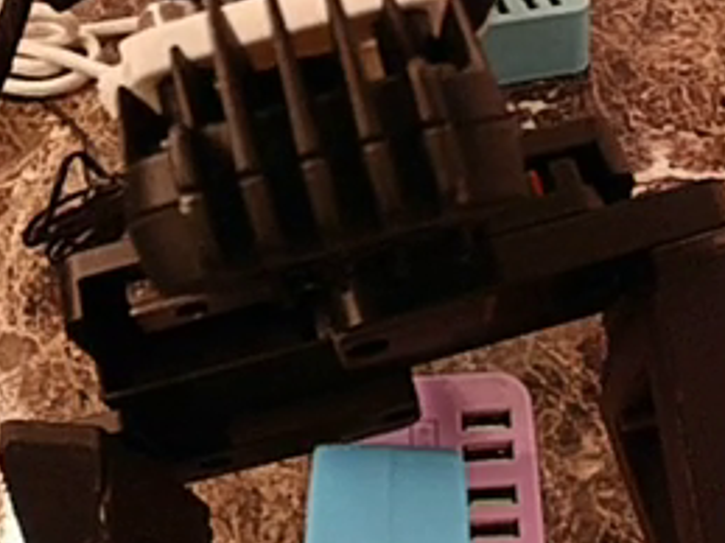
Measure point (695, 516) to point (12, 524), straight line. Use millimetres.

206 mm.

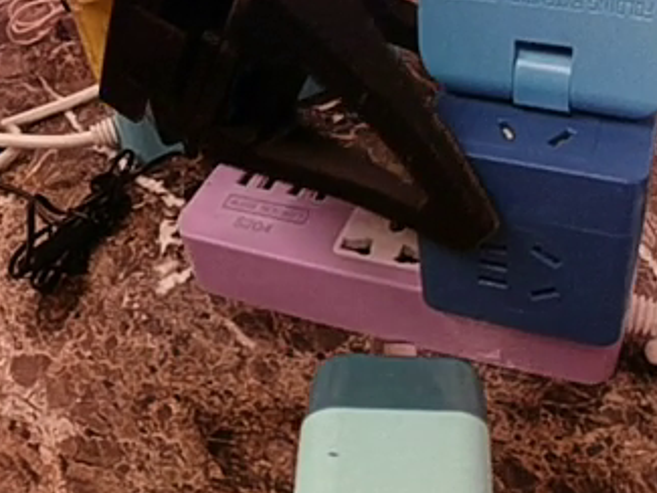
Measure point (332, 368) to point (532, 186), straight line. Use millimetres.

79 mm.

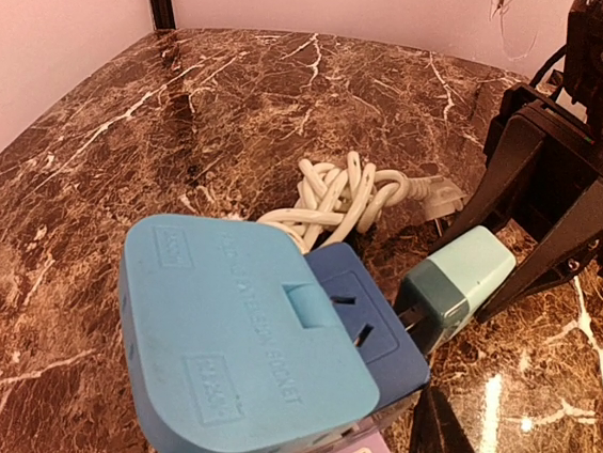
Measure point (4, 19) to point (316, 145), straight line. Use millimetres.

425 mm.

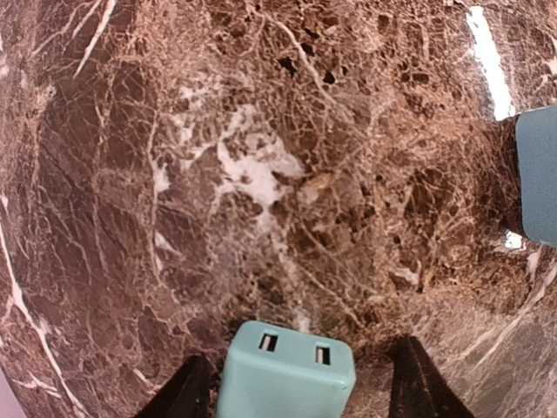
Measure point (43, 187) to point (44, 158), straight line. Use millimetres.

14 mm.

